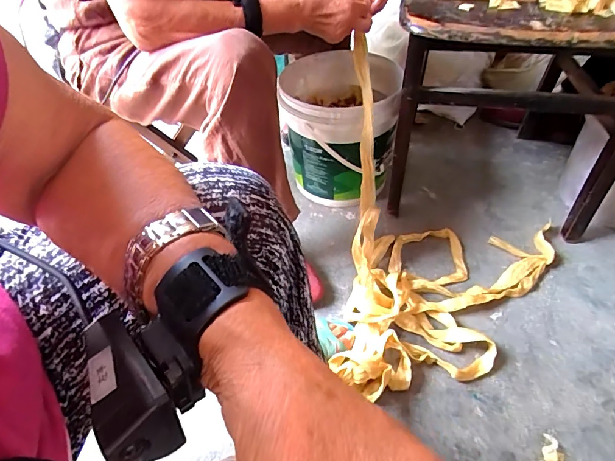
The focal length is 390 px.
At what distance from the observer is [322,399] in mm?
137

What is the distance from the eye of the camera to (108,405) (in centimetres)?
15.7

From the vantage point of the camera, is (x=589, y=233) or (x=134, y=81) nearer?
(x=134, y=81)

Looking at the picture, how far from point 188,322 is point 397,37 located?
1.021 meters

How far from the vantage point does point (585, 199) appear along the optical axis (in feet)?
2.432

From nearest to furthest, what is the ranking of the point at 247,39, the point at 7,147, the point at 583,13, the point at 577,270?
the point at 7,147
the point at 247,39
the point at 583,13
the point at 577,270

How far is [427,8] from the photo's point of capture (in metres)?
0.597

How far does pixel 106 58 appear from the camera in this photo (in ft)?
1.986

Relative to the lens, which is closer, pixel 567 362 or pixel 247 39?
pixel 247 39

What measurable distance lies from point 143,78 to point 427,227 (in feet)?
2.030

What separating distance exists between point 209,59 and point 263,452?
1.448 feet

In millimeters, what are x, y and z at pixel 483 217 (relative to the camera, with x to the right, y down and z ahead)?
(393, -29, 866)

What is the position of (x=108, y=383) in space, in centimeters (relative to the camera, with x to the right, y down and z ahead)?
(-8.4, 6.5, 16.4)

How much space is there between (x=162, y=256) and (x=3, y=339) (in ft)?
0.527

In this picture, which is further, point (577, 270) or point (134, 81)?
point (577, 270)

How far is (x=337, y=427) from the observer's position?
5.18 inches

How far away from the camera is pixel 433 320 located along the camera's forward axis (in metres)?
0.685

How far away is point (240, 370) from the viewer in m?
0.146

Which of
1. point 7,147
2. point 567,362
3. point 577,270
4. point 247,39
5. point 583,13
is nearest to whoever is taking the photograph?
point 7,147

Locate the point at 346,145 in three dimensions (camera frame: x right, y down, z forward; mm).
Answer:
(74, -165, 748)

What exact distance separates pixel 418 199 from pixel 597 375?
0.465 metres

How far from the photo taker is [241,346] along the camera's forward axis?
0.151 metres

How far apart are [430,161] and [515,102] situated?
374 millimetres
